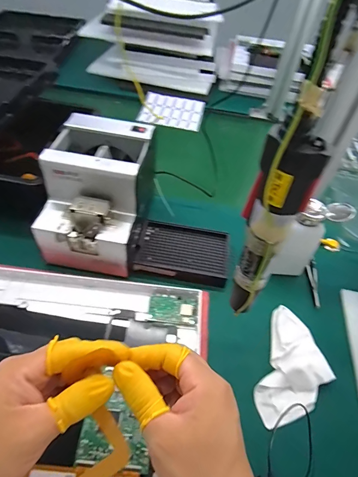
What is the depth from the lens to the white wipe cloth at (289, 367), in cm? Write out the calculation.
Opposite edges: (281, 305), (281, 426)
True span across the view ~ 14.9 cm
Span in the image = 426 - 305 = 121 px
Focal length ~ 320 px
Distance = focal length * true span / span in the image = 320 * 14.9 / 121 = 39.4 cm
